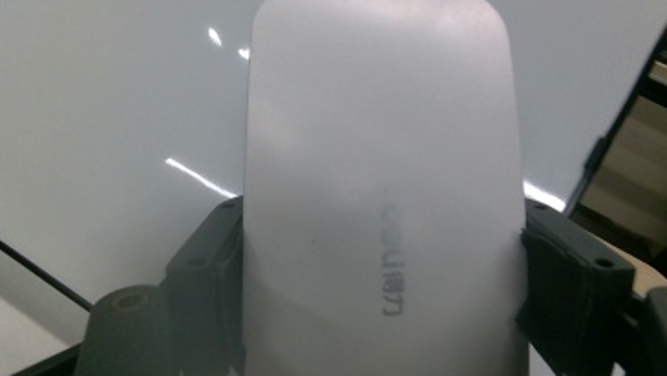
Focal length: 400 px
The range from the camera to the eraser at column 382, row 207 is 0.079 meters.
Going straight from the point at column 662, row 33 to the point at column 662, row 210 covers 1.669 meters.
From the eraser at column 382, row 207 to the point at column 141, row 137 it is 0.119 meters.
Measured in 3D, the distance from the point at column 11, row 24 to the point at column 468, row 165 is 0.199 meters.
Looking at the point at column 298, row 39 and the point at column 662, row 210, what sits nearer the lens is the point at column 298, row 39.
Checking the point at column 468, row 165 against the point at column 141, row 137, the one with less depth is the point at column 468, row 165.
